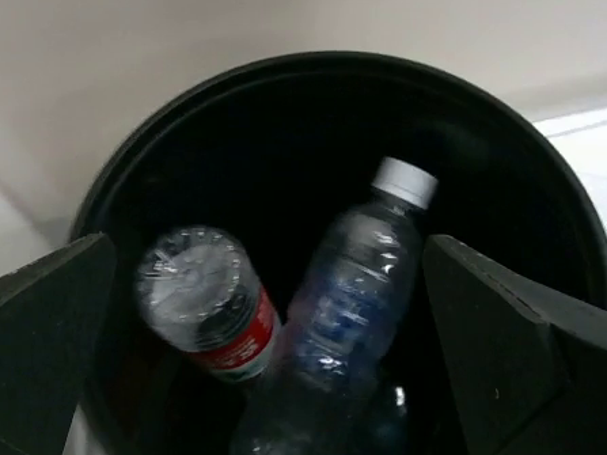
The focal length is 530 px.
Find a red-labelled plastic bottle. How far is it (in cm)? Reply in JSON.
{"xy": [209, 307], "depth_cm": 28.0}
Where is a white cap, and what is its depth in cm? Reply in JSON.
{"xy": [405, 184], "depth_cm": 32.0}
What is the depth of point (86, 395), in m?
0.22
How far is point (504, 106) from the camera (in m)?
0.26
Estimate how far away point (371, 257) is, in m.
0.33
